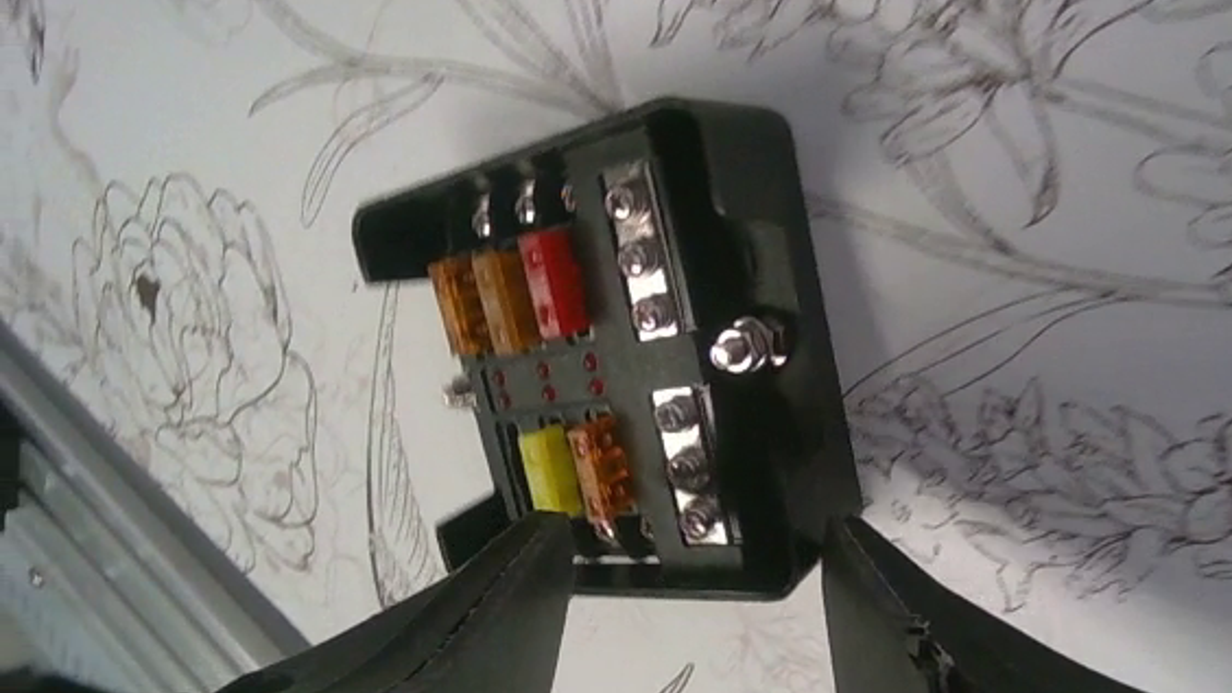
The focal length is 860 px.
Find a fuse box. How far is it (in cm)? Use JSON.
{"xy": [619, 265], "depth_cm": 14.7}
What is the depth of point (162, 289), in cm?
28.0
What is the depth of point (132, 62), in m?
0.256
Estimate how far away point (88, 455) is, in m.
0.340
